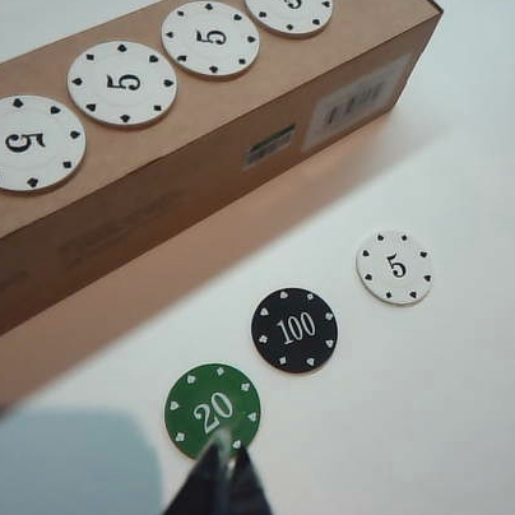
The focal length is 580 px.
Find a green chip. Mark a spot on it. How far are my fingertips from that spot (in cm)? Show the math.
Where the fingertips would meet: at (224, 470), depth ≈ 9.5 cm
Green chip: at (214, 397), depth ≈ 23.7 cm
Forward = object depth − fingertip depth = 23.7 − 9.5 = 14.2 cm
Right of the fingertips ≈ -1.8 cm
Down from the fingertips ≈ 2.7 cm
Total distance = √(forward² + right² + down²) = √(14.2² + (-1.8)² + 2.7²) = 14.6 cm
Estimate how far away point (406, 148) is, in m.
0.311
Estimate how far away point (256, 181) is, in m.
0.277
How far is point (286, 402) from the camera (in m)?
0.243
